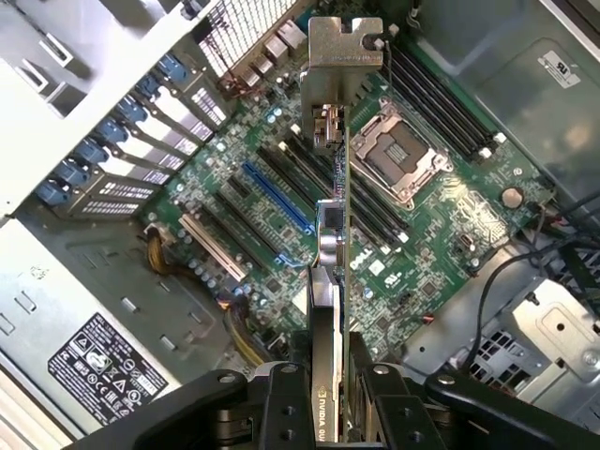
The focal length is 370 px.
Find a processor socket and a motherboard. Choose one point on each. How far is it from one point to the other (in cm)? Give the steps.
Processor socket: at (390, 154), depth ≈ 36.9 cm
Motherboard: at (238, 206), depth ≈ 37.4 cm
Offset across the image ≈ 16.1 cm
Depth offset = 37.4 − 36.9 = 0.5 cm
Straight-line distance = √(offset across the image² + depth offset²) = √(16.1² + 0.5²) = 16.1 cm
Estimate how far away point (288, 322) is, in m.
0.378
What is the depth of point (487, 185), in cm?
37.1
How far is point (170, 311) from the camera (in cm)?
29.7
